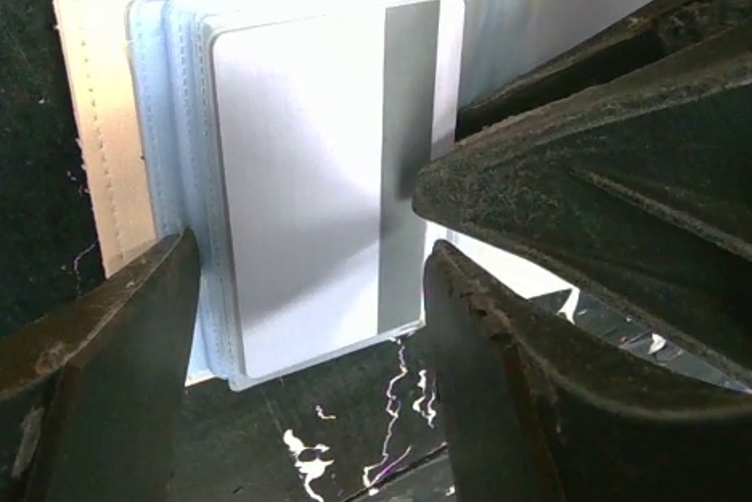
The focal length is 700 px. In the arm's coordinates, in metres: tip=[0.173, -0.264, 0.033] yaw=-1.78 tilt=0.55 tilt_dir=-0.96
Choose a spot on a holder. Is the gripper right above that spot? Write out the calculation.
Holder: at (90, 90)
Where the gripper would land: (300, 237)
Error right in the image ~ -0.037 m
Error up in the image ~ 0.036 m
Image right, in the arm's axes = (cos(yaw), sin(yaw)) = (cos(-1.78), sin(-1.78)) = (-0.208, -0.978)
Image up, in the arm's axes = (-sin(yaw), cos(yaw)) = (0.978, -0.208)
Move = error right * image right + error up * image up = -0.037 * (-0.208, -0.978) + 0.036 * (0.978, -0.208) = (0.043, 0.029) m
Target = tip + move = (0.173, -0.264) + (0.043, 0.029) = (0.216, -0.235) m
Distance to move = sqrt(0.043**2 + 0.029**2) = 0.052 m
Lined up (within 0.02 m)? 0.052 >= 0.02, so no
